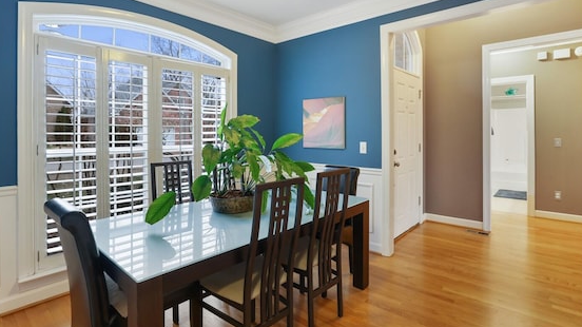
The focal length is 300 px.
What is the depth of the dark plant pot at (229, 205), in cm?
220.7
